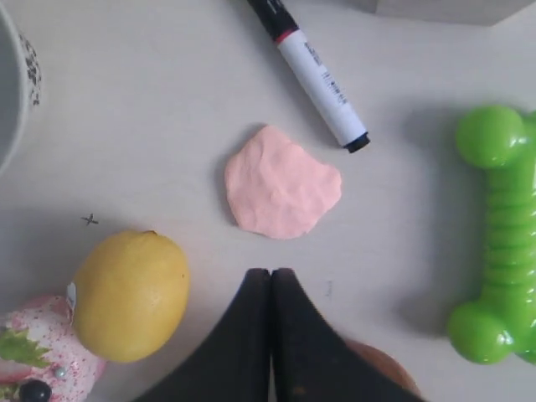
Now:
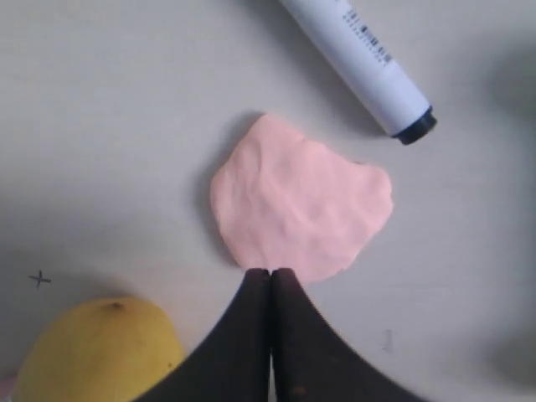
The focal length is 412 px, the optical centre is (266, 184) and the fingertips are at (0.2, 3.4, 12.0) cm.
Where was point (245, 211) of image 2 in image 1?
[246, 184]
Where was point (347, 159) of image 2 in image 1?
[315, 159]
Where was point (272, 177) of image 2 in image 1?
[268, 164]
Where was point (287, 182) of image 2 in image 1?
[277, 168]
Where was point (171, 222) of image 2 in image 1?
[194, 188]
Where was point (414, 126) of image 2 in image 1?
[355, 141]
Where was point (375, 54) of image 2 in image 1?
[337, 98]
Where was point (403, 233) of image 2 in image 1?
[346, 212]
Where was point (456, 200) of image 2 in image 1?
[380, 194]
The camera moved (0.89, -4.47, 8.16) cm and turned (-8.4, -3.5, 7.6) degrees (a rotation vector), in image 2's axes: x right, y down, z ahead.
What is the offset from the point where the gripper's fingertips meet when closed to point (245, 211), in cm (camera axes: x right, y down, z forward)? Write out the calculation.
Same point in image 1: (246, 184)
Lens distortion: small
Without the rotation = (246, 184) rotated by (8.4, 3.5, -7.6) degrees = (267, 124)
Parallax in y = 124 − 211 = -87 px
Pixels from centre = 124 − 184 = -60 px
Depth = (focal length × move down − pixels from centre × move ahead) ÷ parallax = (412 × (-4.47) − (-60) × 8.16) ÷ (-87) = (-1841.64 − (-489.6)) ÷ (-87) = -1352.04 ÷ (-87) = 15.5 cm
Right of the camera = (x − centre x) × depth ÷ focal length = (245 − 266) × 15.5 ÷ 412 = -0.8 cm
Down from the camera = (y − centre y) × depth ÷ focal length = (211 − 184) × 15.5 ÷ 412 = 1.0 cm
From the fingertips = (right, down, depth) − fingertips = (-0.8, 1.0, 15.5) − (0.2, 3.4, 12.0) = (-1.0, -2.4, 3.5) cm
Would closing now pinch that exact spot? no
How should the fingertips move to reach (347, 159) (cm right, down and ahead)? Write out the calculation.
Same point in image 1: (315, 159)
Lens distortion: small
Without the rotation = (315, 159) rotated by (8.4, 3.5, -7.6) degrees = (334, 89)
Parallax in y = 89 − 159 = -70 px
Pixels from centre = 89 − 184 = -95 px
Depth = (focal length × move down − pixels from centre × move ahead) ÷ parallax = (412 × (-4.47) − (-95) × 8.16) ÷ (-70) = (-1841.64 − (-775.2)) ÷ (-70) = -1066.44 ÷ (-70) = 15.2 cm
Right of the camera = (x − centre x) × depth ÷ focal length = (347 − 266) × 15.2 ÷ 412 = 3.0 cm
Down from the camera = (y − centre y) × depth ÷ focal length = (159 − 184) × 15.2 ÷ 412 = -0.9 cm
From the fingertips = (right, down, depth) − fingertips = (3.0, -0.9, 15.2) − (0.2, 3.4, 12.0) = (2.8, -4.3, 3.2) cm
Would closing now pinch that exact spot? no
